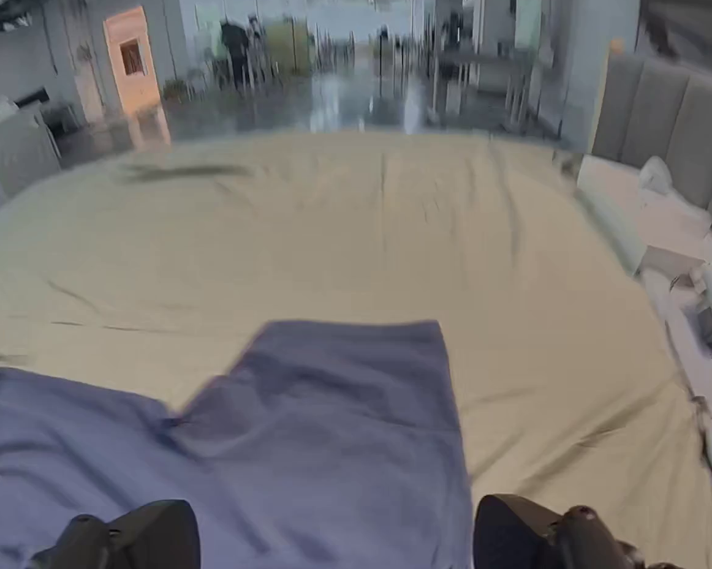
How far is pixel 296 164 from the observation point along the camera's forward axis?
25.15 inches

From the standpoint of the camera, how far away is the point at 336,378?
271 millimetres

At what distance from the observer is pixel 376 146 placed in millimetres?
722

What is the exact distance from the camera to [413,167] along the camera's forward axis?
62.5 centimetres

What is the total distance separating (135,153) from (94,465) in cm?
95.0

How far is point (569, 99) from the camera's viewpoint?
2581mm

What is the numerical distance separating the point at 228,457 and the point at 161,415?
7.3 centimetres

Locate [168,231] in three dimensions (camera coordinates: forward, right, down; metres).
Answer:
(0.465, -0.271, -0.088)

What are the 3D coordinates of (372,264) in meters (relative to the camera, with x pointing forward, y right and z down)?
(0.391, 0.019, -0.022)

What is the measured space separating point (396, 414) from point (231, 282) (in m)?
0.229

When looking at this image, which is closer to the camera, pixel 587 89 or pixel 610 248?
pixel 610 248

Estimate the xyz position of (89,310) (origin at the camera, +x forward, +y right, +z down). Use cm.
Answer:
(33.7, -31.7, 1.7)

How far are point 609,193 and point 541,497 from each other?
516 mm

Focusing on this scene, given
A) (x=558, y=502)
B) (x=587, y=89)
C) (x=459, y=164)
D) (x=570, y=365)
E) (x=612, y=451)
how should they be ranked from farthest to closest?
(x=587, y=89)
(x=459, y=164)
(x=570, y=365)
(x=612, y=451)
(x=558, y=502)

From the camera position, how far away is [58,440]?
0.684 ft

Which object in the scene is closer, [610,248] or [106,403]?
[106,403]

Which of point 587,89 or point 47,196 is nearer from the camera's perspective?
point 47,196

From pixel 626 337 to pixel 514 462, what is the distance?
0.733 feet

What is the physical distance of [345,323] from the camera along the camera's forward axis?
1.048 ft

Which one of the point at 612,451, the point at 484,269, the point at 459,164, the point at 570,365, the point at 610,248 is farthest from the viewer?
the point at 459,164

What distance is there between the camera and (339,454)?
221 mm

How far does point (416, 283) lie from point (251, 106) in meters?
4.108

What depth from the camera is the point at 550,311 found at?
0.340 metres
